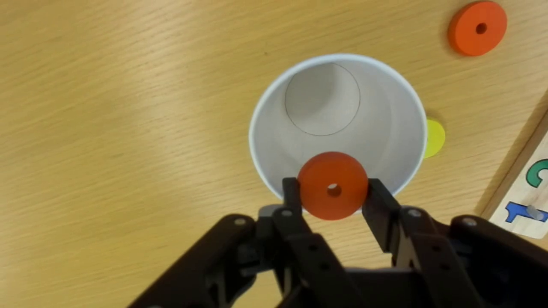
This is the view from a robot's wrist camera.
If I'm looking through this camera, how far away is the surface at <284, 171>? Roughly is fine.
Estimated at 20 centimeters.

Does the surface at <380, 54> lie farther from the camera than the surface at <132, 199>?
No.

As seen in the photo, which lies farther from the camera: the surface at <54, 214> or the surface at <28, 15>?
the surface at <54, 214>

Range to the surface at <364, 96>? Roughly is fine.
Close to 24 centimeters.

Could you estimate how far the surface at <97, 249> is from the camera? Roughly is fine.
Maybe 34 centimeters.

